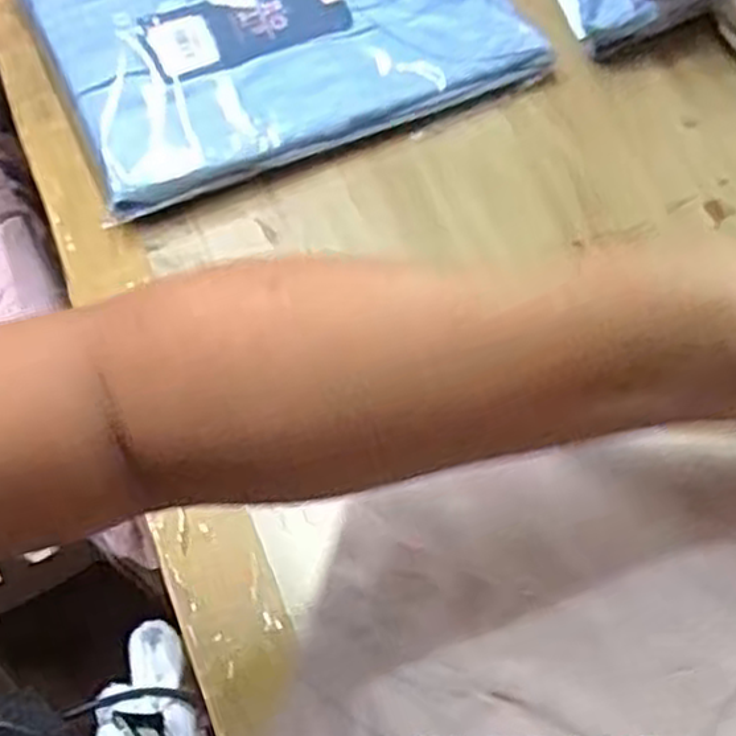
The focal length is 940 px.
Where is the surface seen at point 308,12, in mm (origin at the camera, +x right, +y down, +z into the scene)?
(-36, -199, 601)

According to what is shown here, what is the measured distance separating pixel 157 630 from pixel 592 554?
0.359m

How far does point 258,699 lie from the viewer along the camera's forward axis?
0.391 m

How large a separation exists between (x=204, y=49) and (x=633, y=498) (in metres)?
0.416

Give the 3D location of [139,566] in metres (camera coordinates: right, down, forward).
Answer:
(-0.241, 0.211, 0.961)

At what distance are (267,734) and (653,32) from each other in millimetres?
476

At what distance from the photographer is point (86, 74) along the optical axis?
0.573m

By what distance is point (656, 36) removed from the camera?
2.037 ft

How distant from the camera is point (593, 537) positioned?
0.293m

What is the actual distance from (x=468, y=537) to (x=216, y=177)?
0.983ft

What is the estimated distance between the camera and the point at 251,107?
22.35 inches

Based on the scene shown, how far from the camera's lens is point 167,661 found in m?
0.562

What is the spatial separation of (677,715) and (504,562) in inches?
3.11

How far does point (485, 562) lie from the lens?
0.324m

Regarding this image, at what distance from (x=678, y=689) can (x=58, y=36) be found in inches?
20.35

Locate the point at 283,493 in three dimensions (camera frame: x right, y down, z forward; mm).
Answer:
(-27, 41, 291)

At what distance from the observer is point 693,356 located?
0.215 meters

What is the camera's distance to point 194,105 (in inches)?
22.42
